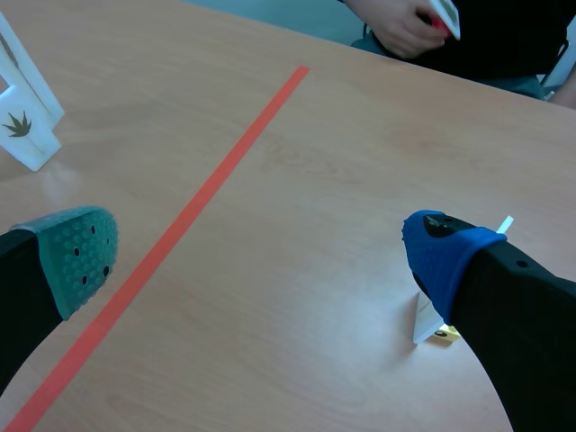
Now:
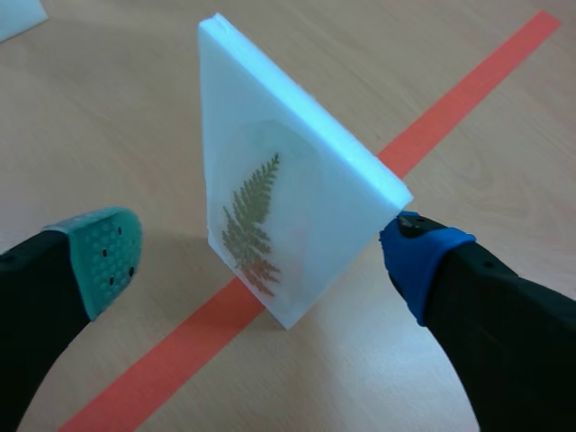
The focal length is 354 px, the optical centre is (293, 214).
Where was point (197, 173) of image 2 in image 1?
[153, 182]
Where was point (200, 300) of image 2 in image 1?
[168, 224]
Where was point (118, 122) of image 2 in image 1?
[112, 174]
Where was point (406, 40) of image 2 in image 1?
[235, 97]
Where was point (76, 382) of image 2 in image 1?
[130, 261]
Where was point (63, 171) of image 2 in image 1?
[96, 198]
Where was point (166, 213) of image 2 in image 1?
[145, 200]
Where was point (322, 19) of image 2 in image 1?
[191, 100]
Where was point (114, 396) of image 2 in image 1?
[146, 261]
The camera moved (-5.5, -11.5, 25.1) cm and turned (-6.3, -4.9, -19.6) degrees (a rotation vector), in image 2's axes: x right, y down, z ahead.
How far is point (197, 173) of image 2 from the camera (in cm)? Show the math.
Same point in image 1: (153, 182)
Lens distortion: small
With the camera's turn undone = (153, 182) rotated by (6.3, 4.9, 19.6) degrees = (209, 104)
Disparity in y = 104 - 173 = -69 px
Pixels from centre = 104 - 214 = -110 px
Depth = (focal length * move down - pixels from centre * move ahead) / disparity = (354 * (-11.5) - (-110) * 25.1) / (-69) = (-4071 - (-2761)) / (-69) = -1310 / (-69) = 19.0 cm
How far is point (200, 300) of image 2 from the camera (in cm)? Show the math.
Same point in image 1: (168, 224)
Lens distortion: small
With the camera's turn undone = (168, 224) rotated by (6.3, 4.9, 19.6) degrees = (210, 149)
Disparity in y = 149 - 300 = -151 px
Pixels from centre = 149 - 214 = -65 px
Depth = (focal length * move down - pixels from centre * move ahead) / disparity = (354 * (-11.5) - (-65) * 25.1) / (-151) = (-4071 - (-1631.5)) / (-151) = -2439.5 / (-151) = 16.2 cm
